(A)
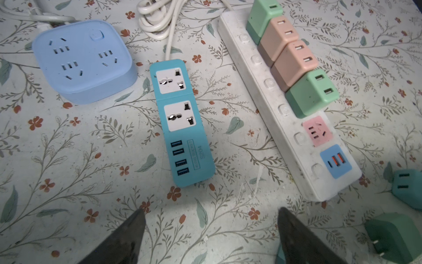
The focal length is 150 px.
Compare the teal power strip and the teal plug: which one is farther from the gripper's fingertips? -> the teal plug
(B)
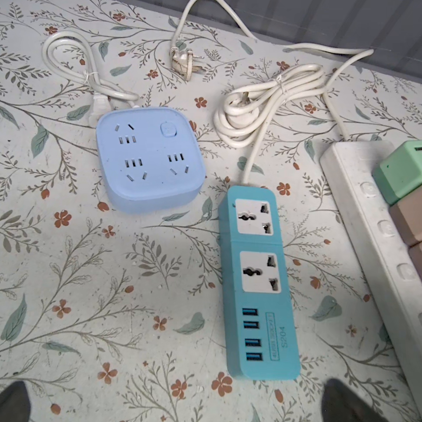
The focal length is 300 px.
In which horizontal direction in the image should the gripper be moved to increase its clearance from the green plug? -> left
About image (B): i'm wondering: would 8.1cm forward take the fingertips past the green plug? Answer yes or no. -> no
